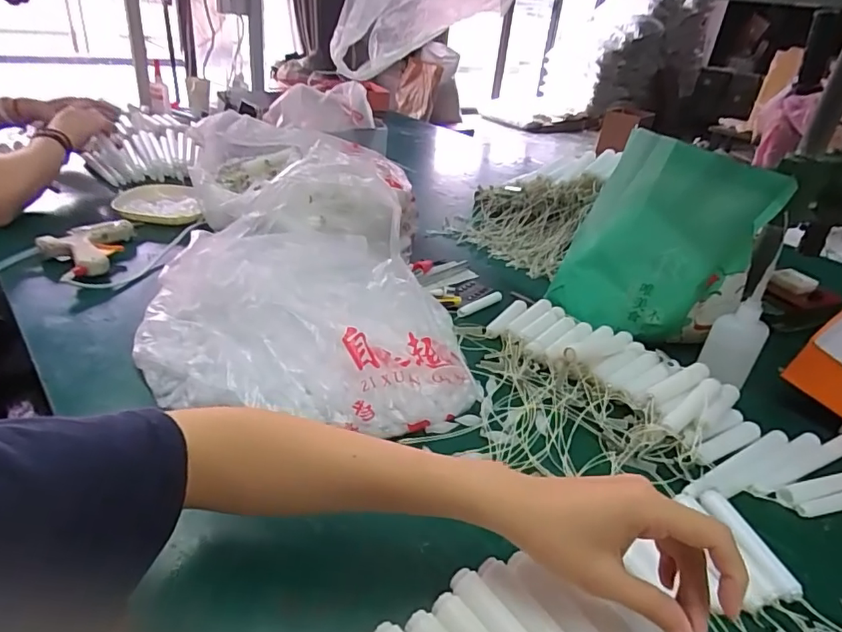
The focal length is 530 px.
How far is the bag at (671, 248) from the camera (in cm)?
62.9
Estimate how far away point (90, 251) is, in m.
0.714
